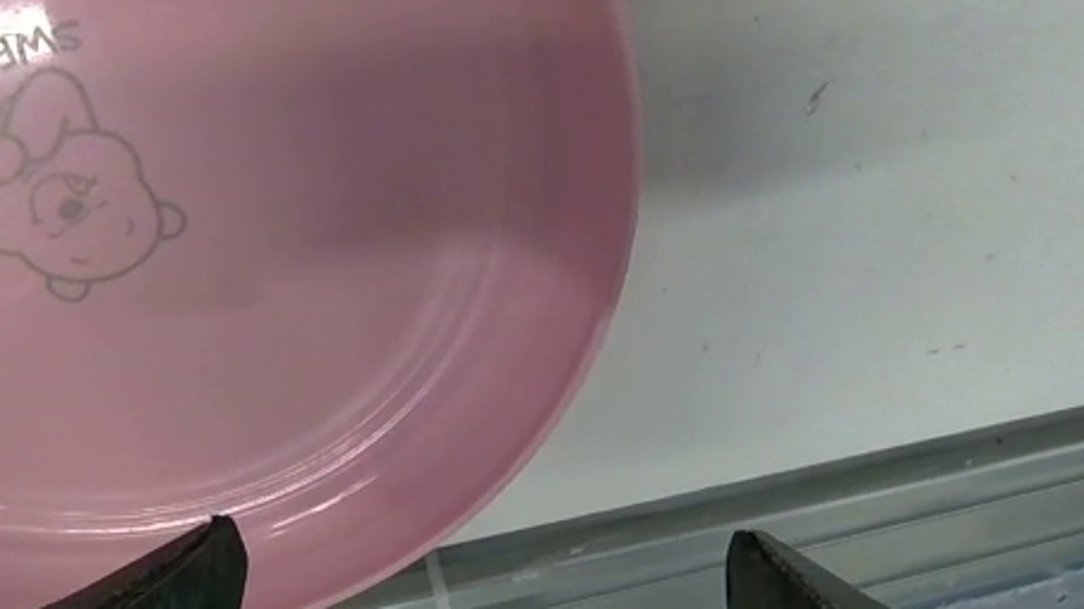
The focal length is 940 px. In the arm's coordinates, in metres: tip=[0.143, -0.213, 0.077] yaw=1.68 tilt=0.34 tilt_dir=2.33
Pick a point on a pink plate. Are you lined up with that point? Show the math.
Pink plate: pixel (195, 185)
Where the gripper would land: (412, 329)
Error right in the image ≈ -0.037 m
Error up in the image ≈ 0.035 m
Image right, in the arm's axes = (cos(yaw), sin(yaw)) = (cos(1.68), sin(1.68)) = (-0.109, 0.994)
Image up, in the arm's axes = (-sin(yaw), cos(yaw)) = (-0.994, -0.109)
Move = error right × image right + error up × image up = -0.037 × (-0.109, 0.994) + 0.035 × (-0.994, -0.109) = (-0.031, -0.041) m
Target = tip + move = (0.143, -0.213) + (-0.031, -0.041) = (0.112, -0.254) m
Distance to move = √((-0.031)² + (-0.041)²) = 0.051 m
Lined up (within 0.02 m)? 0.051 ≥ 0.02, so no
